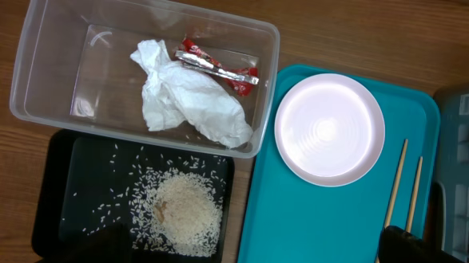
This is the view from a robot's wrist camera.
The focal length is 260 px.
<question>Relative to where the hand is now, is the black tray at column 88, row 180 left or right?</question>
<answer>left</answer>
<question>my fingertips and the plate at column 329, row 118, less than 64 centimeters apart? Yes or no?</question>
<answer>yes</answer>
<question>How much does the wrist need to advance for the fingertips to be even with the black tray at column 88, row 180?</question>
<answer>26.9 centimeters</answer>
